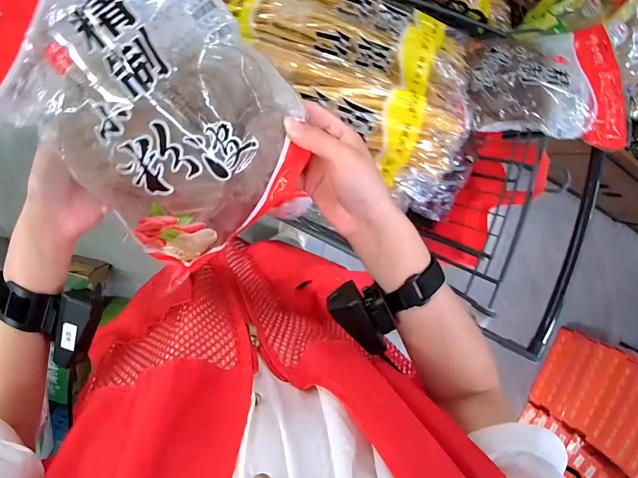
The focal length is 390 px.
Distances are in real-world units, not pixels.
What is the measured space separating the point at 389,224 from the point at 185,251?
16.3 centimetres

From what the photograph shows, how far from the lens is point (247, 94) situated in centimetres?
26.5

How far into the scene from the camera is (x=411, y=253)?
0.317 metres

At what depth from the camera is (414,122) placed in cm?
45.6

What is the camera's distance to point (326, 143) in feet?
0.933

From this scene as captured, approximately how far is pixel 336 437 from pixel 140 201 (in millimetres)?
209

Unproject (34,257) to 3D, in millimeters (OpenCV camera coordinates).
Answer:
(-220, 14, 239)

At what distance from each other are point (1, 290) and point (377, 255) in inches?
12.52

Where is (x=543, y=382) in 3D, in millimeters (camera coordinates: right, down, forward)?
(1247, 746, 1716)

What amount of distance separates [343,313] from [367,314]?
0.020m

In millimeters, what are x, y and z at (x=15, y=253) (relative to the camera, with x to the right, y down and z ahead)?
(-237, 11, 233)

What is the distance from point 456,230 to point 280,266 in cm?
31.3

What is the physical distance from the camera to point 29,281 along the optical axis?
0.239m

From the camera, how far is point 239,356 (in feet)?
0.954

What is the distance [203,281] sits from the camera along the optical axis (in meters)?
0.385

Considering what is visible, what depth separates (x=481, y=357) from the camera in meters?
0.322

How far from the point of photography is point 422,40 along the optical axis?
0.461m
